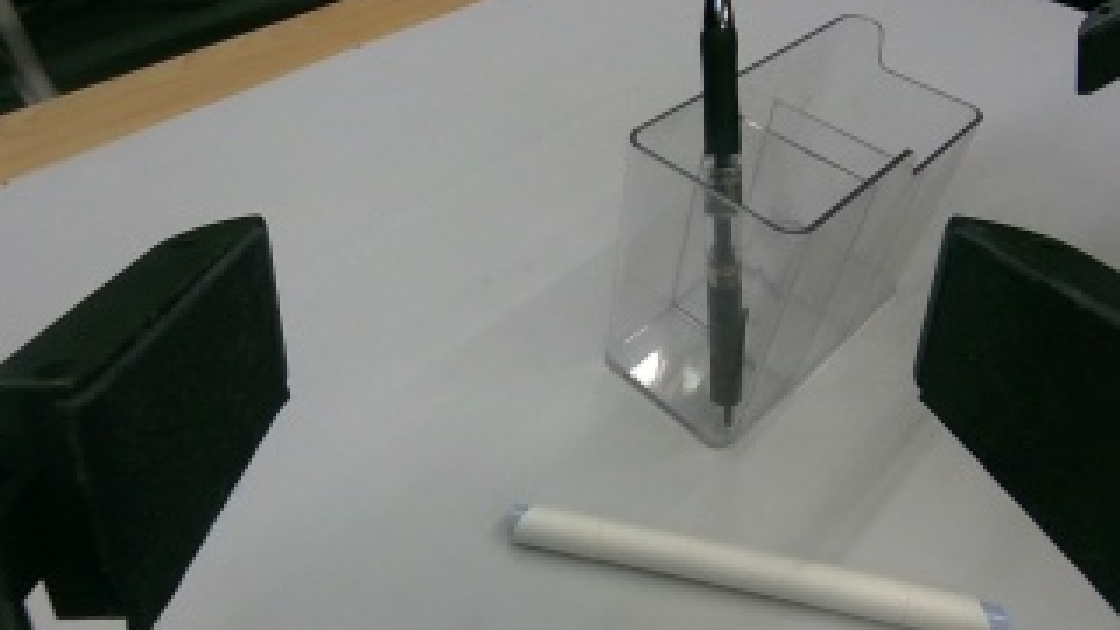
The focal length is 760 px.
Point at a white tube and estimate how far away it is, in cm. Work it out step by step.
Position in the image: (911, 607)
Endpoints: (511, 519), (1007, 626)
Size in the image = √((1007 - 511)² + (626 - 519)²) = 507 px
Physical size ≈ 15.0 cm
Depth = focal length · physical size / size in the image = 760 · 15.0 / 507 = 22.5 cm
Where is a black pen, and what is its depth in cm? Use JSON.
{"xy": [715, 40], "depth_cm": 23.0}
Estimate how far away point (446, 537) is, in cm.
24.7
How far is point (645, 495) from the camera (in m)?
0.26
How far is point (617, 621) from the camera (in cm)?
22.9
